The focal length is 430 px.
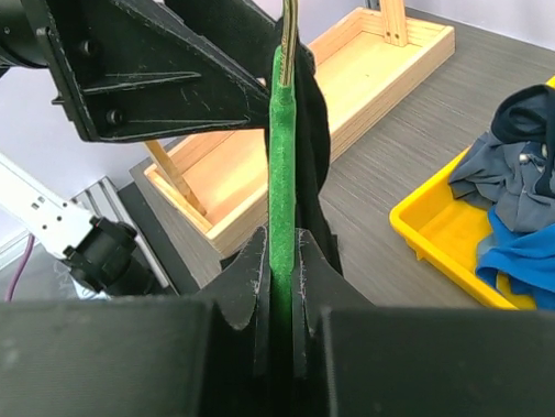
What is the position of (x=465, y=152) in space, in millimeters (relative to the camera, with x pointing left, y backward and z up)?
(-245, -547, 73)

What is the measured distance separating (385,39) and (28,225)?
72.0 centimetres

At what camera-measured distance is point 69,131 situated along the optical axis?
789mm

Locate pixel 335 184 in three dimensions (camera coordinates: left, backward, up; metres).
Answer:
(-0.091, -0.671, 0.038)

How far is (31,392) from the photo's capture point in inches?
1.25

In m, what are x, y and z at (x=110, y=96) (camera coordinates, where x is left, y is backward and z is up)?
(0.070, -0.180, 0.047)

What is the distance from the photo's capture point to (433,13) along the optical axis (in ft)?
2.89

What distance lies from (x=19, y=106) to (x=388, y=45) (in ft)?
2.25

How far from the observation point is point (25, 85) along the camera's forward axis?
2.324 feet

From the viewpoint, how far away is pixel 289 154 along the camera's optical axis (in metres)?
0.10

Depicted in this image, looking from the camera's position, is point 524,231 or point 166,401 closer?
point 166,401

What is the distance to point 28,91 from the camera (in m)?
0.71

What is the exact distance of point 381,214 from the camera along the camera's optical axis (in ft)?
2.00

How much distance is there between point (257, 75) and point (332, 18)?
84.2 cm

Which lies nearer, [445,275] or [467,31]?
[445,275]

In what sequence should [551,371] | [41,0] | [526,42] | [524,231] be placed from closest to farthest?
[551,371] → [41,0] → [524,231] → [526,42]

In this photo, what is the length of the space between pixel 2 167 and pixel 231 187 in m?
0.34

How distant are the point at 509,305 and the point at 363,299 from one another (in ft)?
1.32

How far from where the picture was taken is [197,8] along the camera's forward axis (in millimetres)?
211

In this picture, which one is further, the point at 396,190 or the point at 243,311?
the point at 396,190

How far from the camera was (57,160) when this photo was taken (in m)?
0.81

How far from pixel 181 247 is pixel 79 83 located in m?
0.54

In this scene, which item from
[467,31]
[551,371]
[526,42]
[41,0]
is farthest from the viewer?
[467,31]
